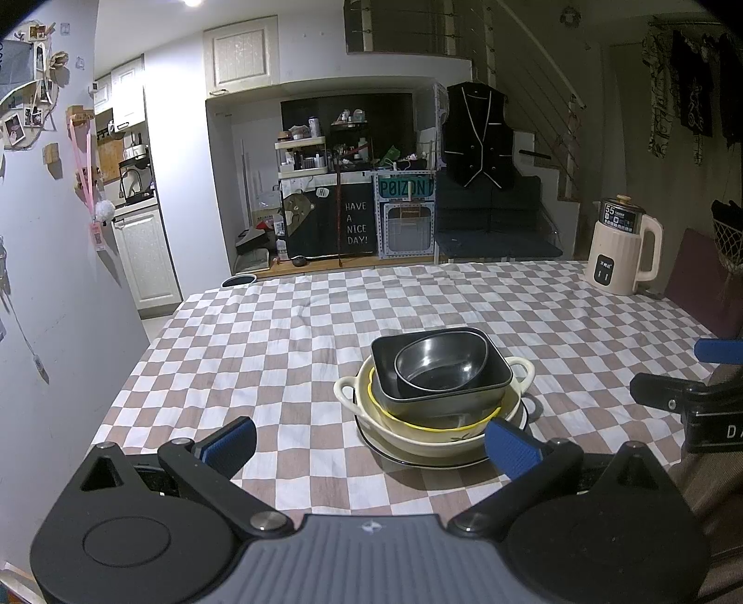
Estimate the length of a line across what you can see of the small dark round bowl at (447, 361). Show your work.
Actual size ≈ 10.3 cm
Opposite edges: (396, 372), (488, 353)
Size in pixels = √((488 − 396)² + (372 − 353)²) = 94 px
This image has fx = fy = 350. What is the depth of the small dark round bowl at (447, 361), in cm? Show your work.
Distance = focal length × actual size ÷ size in pixels = 350 × 10.3 ÷ 94 = 38.4 cm
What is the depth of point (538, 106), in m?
1.791
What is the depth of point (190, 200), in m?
1.915
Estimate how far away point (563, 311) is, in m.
0.615
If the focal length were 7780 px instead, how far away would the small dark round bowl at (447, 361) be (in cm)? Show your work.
Distance = focal length × actual size ÷ size in pixels = 7780 × 10.3 ÷ 94 = 852.5 cm
